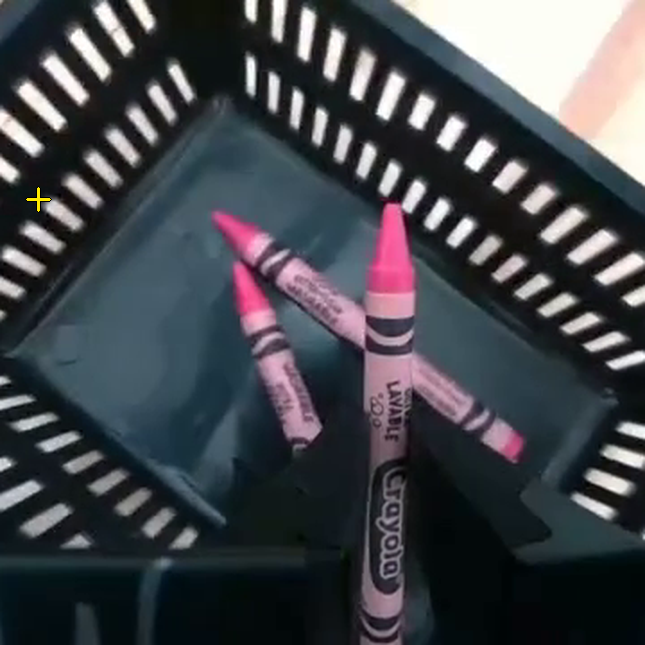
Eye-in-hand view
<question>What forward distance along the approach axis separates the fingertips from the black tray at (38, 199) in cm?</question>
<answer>2.8 cm</answer>
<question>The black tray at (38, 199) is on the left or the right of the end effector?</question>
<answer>left</answer>
